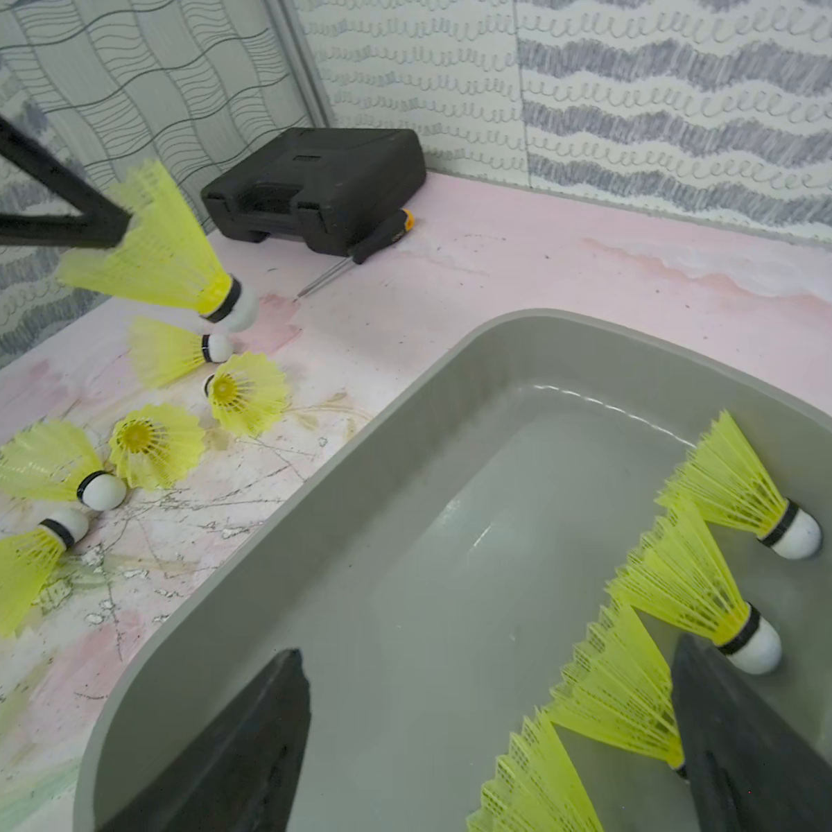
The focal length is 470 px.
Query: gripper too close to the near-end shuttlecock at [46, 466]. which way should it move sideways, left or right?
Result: right
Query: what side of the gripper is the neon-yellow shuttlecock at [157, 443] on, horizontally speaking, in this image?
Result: left
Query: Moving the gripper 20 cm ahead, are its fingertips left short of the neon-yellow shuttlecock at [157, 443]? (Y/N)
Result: Y.
